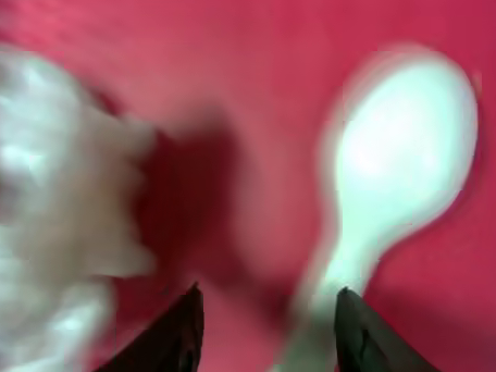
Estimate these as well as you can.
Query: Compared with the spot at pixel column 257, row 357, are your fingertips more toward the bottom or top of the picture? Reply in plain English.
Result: The fingertips are nearer the top of the picture than the spot at pixel column 257, row 357.
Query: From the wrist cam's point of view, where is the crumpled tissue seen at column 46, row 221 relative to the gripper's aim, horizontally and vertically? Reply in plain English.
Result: Roughly 64 millimetres to the left and 17 millimetres up.
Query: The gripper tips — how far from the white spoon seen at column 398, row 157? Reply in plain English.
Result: 55 millimetres in a straight line.
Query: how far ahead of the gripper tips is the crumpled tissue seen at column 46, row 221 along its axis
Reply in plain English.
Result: About 14 millimetres.
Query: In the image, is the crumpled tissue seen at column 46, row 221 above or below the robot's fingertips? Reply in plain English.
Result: In the image, the crumpled tissue seen at column 46, row 221 is above the robot's fingertips.
